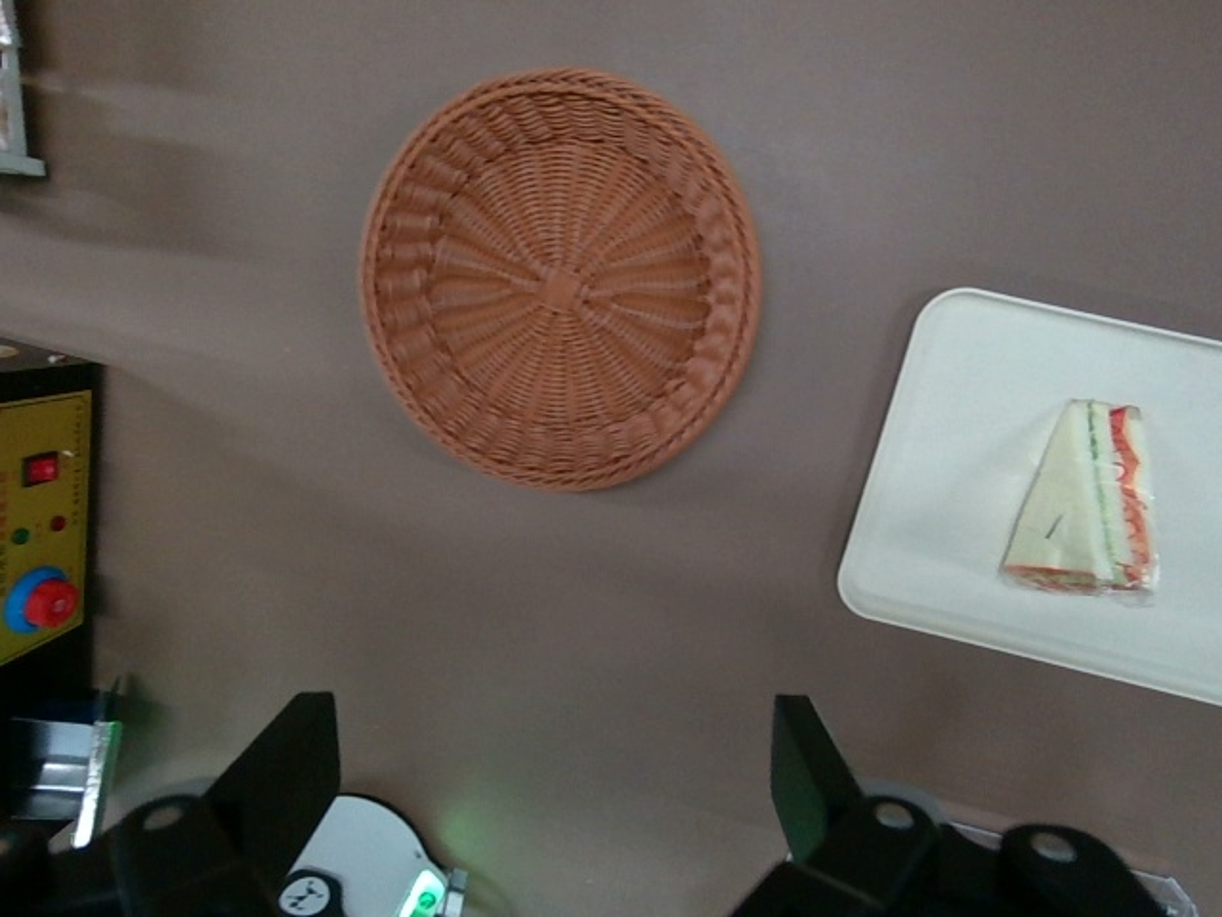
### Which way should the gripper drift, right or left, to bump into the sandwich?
right

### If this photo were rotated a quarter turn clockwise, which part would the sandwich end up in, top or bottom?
bottom

